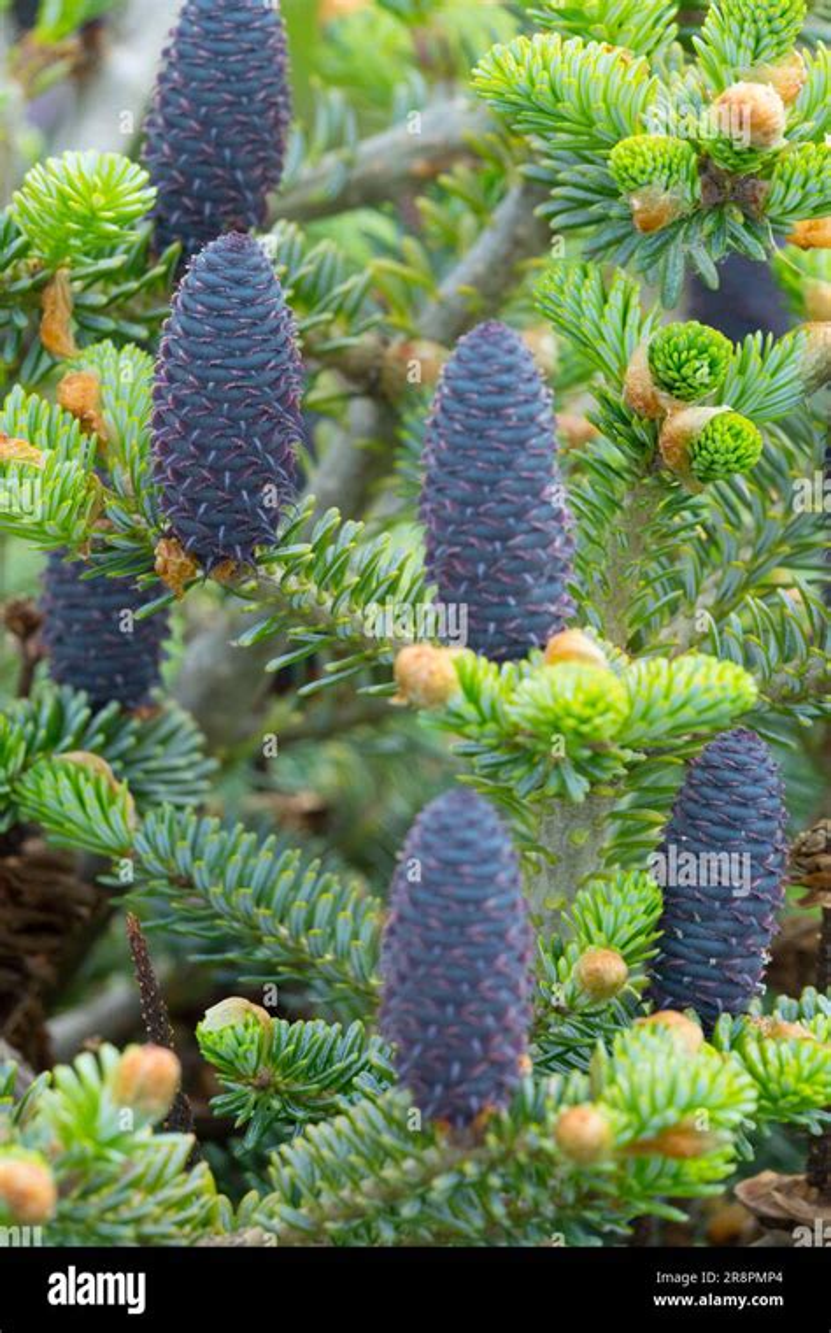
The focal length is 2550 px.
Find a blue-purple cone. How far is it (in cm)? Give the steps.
Position in the image: (458, 962)
Edges: (458, 790), (458, 1123)
Span in the image = 1123 - 790 = 333 px
Actual span ≈ 5.7 cm
Distance = focal length · actual span / span in the image = 2550 · 5.7 / 333 = 43.6 cm
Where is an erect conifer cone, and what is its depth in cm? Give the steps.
Position in the image: (498, 495)
Edges: (481, 327), (512, 656)
Span in the image = √((512 - 481)² + (656 - 327)²) = 330 px
Actual span ≈ 6.2 cm
Distance = focal length · actual span / span in the image = 2550 · 6.2 / 330 = 47.9 cm
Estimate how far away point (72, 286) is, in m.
0.571
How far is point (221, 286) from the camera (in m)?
0.497
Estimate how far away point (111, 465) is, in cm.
52.9
